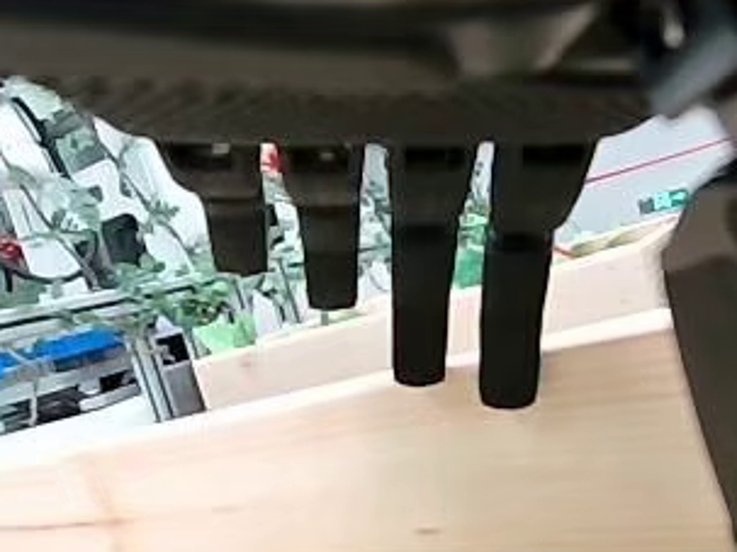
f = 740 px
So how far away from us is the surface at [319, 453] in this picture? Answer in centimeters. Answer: 21.7
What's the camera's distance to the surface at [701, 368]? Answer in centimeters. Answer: 7.6
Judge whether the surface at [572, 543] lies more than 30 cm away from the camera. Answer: No
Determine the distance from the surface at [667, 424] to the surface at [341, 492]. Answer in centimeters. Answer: 9.4
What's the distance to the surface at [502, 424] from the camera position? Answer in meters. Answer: 0.190
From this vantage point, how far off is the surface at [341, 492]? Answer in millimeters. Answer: 215
